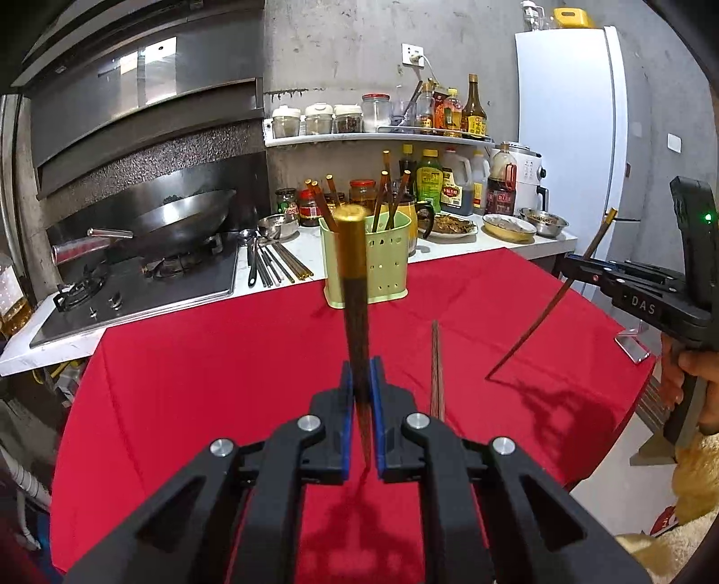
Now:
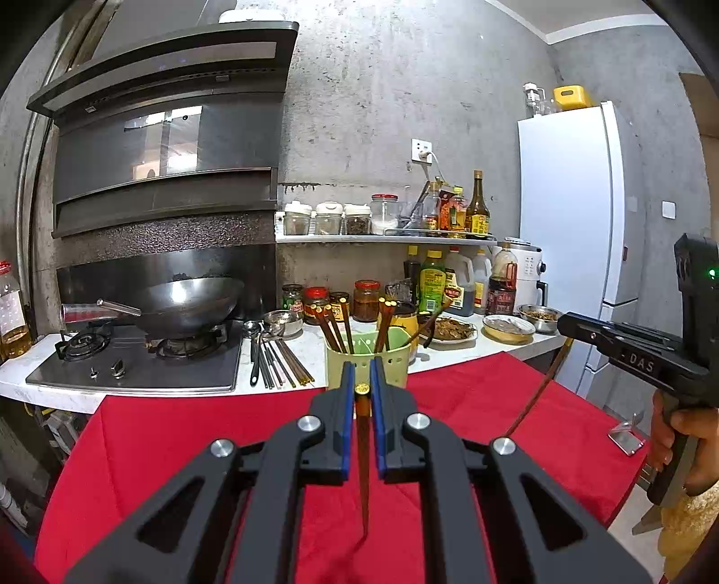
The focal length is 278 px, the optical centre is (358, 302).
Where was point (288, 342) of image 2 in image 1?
[285, 243]
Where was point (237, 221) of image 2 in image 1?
[224, 135]
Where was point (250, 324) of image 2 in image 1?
[245, 232]
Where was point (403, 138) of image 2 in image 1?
[393, 43]
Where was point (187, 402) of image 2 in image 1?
[186, 314]
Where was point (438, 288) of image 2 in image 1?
[435, 186]
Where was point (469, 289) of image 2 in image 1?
[467, 188]
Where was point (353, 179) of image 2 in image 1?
[342, 82]
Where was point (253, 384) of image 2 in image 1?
[251, 285]
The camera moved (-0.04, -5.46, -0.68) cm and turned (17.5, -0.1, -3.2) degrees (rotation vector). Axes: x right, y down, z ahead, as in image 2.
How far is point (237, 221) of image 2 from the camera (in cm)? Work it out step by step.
In image 1: (224, 135)
Lens distortion: too large to triangulate
Depth by eye ≈ 78.3 cm
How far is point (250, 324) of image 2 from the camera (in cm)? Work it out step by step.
In image 1: (245, 232)
Lens distortion: too large to triangulate
Depth by eye ≈ 79.3 cm
